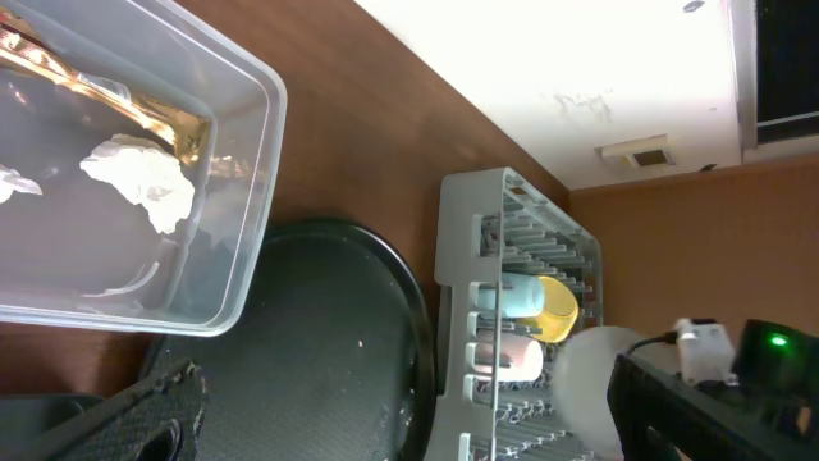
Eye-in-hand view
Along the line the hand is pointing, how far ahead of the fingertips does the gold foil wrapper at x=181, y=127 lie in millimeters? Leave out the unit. 245
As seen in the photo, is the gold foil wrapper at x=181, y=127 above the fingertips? yes
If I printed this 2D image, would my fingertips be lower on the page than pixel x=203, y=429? no
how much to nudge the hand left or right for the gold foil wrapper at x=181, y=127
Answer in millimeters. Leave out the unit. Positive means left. 174
